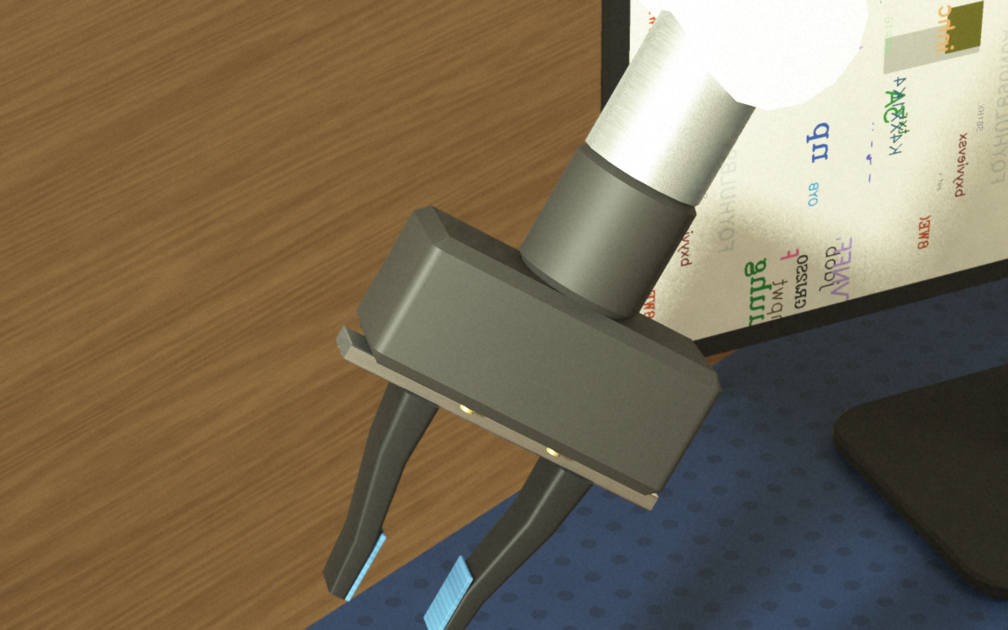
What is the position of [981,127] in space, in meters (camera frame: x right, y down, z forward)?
(0.218, -0.086, 1.500)

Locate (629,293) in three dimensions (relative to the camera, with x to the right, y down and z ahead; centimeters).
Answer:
(4.2, -0.7, 108.9)

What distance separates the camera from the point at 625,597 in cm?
155.5

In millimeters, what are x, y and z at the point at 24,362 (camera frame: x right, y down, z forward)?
(-506, 50, 3464)

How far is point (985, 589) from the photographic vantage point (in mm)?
1551

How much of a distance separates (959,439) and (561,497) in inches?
22.54

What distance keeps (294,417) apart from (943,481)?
1.808 meters

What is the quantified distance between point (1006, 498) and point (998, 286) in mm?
216

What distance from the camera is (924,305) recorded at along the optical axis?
1775 millimetres

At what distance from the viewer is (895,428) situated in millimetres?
1656

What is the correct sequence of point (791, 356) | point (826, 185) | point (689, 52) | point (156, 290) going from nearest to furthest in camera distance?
point (689, 52) → point (826, 185) → point (791, 356) → point (156, 290)

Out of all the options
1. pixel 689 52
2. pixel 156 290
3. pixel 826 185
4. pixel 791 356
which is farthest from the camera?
pixel 156 290

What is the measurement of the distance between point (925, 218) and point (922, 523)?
0.539 ft

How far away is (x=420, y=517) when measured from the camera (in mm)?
3222

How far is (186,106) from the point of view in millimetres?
3943

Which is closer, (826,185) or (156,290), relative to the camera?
(826,185)

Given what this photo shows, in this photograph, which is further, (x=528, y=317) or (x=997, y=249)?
(x=997, y=249)

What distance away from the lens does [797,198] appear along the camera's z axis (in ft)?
4.833

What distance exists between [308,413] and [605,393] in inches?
90.47

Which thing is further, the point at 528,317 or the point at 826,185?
the point at 826,185

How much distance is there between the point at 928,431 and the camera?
5.425 feet

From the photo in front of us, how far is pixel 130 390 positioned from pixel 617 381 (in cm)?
236.2

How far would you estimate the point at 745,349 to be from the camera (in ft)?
5.704
